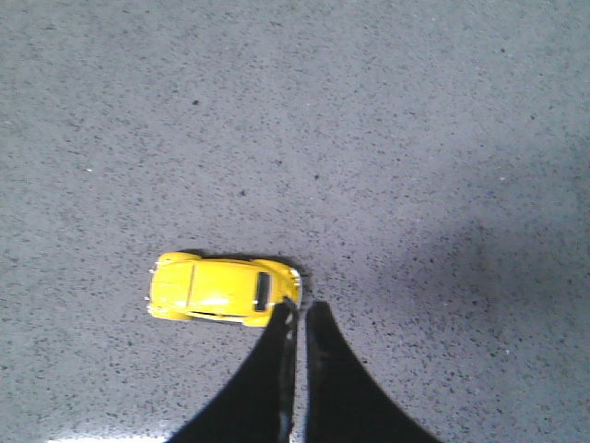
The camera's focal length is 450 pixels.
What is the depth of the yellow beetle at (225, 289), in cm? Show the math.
Physical span: about 10.8 cm
Edges: (151, 283), (300, 296)
Span in the image = sqrt((300 - 151)^2 + (296 - 283)^2) = 150 px
Depth = focal length * physical span / span in the image = 450 * 10.8 / 150 = 32.4 cm
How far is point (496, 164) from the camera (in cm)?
34.0
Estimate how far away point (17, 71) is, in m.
0.415
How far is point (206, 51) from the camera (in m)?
0.398
